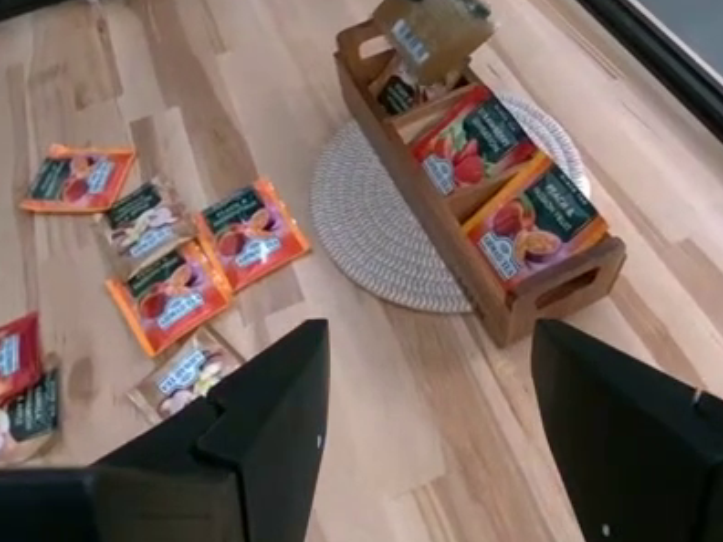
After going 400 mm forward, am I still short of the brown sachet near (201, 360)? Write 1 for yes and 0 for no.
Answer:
0
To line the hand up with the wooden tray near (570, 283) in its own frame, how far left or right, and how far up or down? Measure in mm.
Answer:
Go 92 mm right and 83 mm down.
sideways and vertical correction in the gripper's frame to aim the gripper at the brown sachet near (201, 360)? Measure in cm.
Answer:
Shift 12.8 cm left and 14.8 cm down.
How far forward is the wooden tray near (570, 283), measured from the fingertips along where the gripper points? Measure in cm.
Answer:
Approximately 20.3 cm.
